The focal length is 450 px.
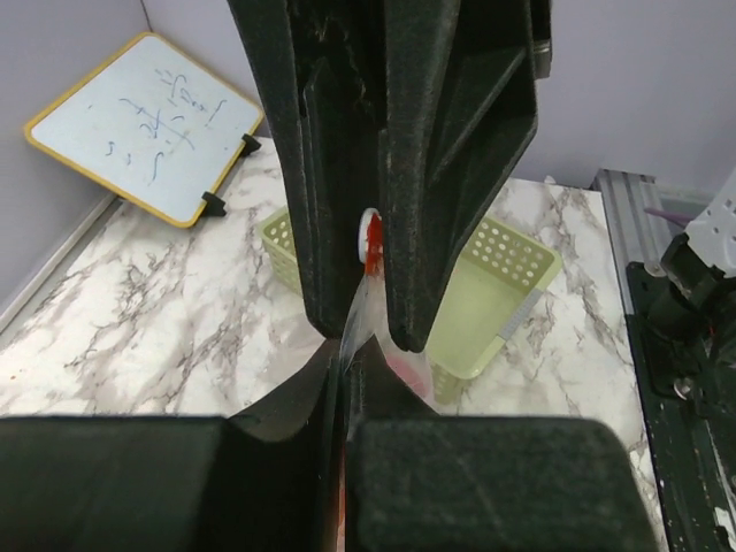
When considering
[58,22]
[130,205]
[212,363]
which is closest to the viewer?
[212,363]

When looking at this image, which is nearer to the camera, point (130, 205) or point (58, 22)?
point (58, 22)

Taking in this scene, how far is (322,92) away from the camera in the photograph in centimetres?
10.8

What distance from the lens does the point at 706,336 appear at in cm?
51.7

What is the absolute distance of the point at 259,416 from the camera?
7.6cm

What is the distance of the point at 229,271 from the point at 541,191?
1.607 feet

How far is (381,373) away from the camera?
0.102 meters

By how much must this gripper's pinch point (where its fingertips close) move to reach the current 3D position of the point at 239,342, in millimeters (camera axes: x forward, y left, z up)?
(367, 145, -50)

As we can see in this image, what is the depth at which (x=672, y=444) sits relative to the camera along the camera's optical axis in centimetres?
46.5

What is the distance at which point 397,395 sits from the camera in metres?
0.089

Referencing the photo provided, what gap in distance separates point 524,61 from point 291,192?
69 millimetres

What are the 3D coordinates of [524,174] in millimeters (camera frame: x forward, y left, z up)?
(784, -266, 188)

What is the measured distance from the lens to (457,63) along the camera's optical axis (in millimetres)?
110

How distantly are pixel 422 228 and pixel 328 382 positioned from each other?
0.039 m

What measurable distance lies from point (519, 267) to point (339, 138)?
480mm

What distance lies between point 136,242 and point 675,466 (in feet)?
2.252

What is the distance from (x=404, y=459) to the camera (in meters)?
0.031

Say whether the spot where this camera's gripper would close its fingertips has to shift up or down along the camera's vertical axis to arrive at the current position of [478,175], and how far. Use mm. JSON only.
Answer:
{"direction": "up", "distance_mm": 47}

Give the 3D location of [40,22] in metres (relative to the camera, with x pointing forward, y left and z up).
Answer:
(0.521, 0.386, 0.303)

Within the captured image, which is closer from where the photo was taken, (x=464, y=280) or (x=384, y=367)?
(x=384, y=367)

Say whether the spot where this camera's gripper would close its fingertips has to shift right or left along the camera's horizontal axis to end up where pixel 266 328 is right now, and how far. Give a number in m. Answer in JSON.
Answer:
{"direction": "left", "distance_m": 0.117}

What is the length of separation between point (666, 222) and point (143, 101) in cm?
78.9

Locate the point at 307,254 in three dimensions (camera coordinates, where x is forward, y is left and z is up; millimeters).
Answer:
(108, 15, 7)

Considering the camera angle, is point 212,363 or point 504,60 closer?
point 504,60

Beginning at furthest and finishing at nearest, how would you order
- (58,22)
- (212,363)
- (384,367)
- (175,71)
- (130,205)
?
1. (175,71)
2. (130,205)
3. (58,22)
4. (212,363)
5. (384,367)

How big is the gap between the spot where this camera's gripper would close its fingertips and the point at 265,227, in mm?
394

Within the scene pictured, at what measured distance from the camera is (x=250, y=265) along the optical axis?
23.15 inches
